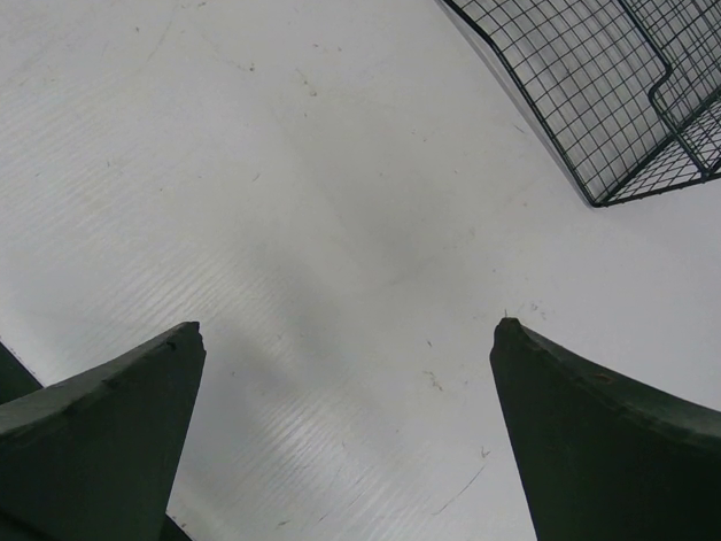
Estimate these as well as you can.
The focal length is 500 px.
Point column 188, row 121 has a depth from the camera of 305 millimeters.
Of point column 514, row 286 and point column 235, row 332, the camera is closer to point column 235, row 332.
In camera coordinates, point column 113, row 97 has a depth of 294 millimeters.
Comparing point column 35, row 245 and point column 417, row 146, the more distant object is point column 417, row 146.
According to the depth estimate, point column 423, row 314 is 331 millimeters from the camera.
